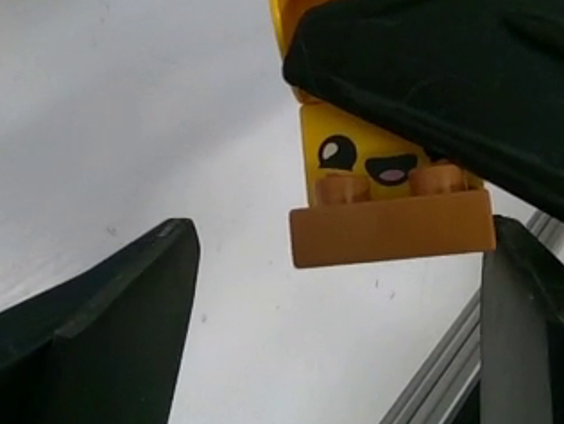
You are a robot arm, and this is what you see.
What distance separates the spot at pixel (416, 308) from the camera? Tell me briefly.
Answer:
Approximately 43.6 centimeters.
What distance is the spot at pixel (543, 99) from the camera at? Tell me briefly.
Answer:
10.4 centimeters from the camera.
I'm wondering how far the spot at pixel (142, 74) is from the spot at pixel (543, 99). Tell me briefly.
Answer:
Looks like 20.5 centimeters.
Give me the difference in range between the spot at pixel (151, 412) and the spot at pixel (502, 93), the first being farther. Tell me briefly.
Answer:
3.0 centimeters more distance.
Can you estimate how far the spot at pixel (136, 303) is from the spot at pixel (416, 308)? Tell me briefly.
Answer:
Around 33.5 centimeters.
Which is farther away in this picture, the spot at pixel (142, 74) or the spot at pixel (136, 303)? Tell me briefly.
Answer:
That would be the spot at pixel (142, 74).
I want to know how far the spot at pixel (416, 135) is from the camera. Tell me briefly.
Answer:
10.9 centimeters from the camera.
